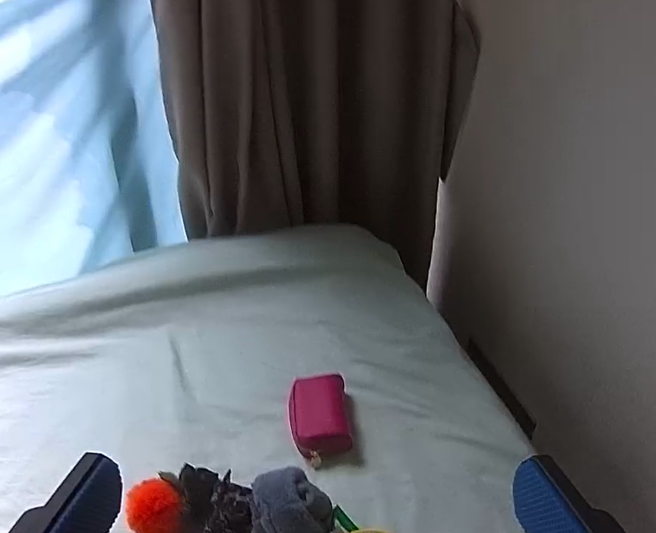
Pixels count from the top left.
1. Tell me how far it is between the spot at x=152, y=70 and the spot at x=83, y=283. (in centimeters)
42.7 cm
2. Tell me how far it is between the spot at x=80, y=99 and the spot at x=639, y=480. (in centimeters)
114.2 cm
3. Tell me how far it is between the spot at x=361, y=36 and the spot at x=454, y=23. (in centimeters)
16.4 cm
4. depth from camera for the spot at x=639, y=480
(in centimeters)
47.7 cm
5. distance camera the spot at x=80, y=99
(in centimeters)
79.2 cm
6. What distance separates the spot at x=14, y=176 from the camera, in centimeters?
80.4 cm
